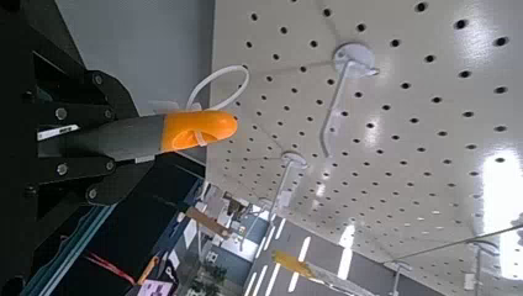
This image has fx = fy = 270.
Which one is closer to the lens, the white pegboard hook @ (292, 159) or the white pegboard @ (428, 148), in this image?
The white pegboard is closer.

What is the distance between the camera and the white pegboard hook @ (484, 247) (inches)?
Close to 14.1in.

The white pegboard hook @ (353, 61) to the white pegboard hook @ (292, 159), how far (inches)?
Somewhere around 6.9in.

